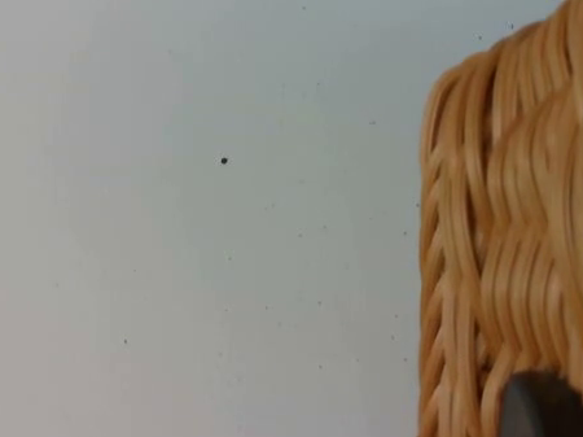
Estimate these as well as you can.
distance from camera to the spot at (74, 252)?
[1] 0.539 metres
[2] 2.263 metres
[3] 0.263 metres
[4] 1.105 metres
[3] 0.263 metres
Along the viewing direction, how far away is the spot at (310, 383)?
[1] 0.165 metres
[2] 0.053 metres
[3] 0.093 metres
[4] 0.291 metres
[4] 0.291 metres
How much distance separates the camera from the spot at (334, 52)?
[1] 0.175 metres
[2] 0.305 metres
[2] 0.305 metres
